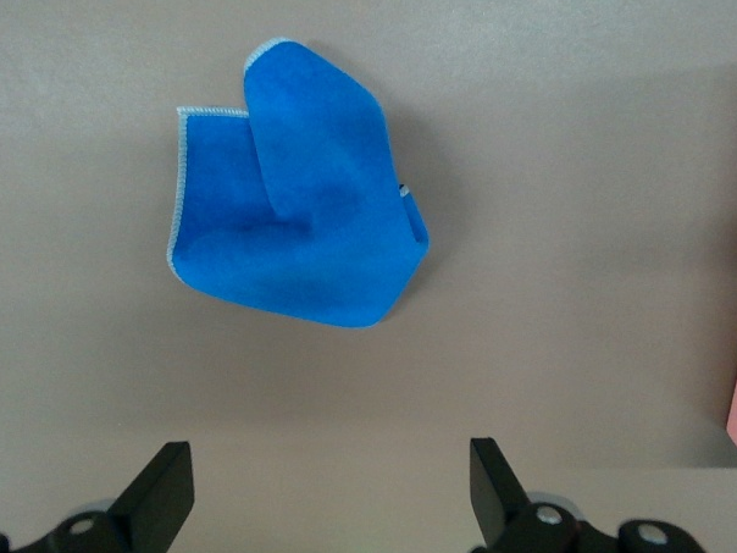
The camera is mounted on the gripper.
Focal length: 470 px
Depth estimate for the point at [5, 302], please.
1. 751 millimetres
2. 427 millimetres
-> 2
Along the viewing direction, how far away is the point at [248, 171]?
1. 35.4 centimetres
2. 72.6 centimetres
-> 1
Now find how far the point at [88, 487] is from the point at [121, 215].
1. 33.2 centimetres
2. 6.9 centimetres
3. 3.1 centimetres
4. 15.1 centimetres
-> 1
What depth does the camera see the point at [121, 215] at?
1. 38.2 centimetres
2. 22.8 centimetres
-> 1
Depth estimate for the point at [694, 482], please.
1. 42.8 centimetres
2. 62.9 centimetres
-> 1
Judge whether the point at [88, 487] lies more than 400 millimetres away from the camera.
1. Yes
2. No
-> 1
